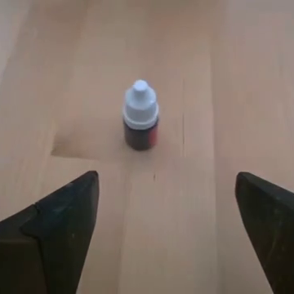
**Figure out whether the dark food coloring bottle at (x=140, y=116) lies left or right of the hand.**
That's left.

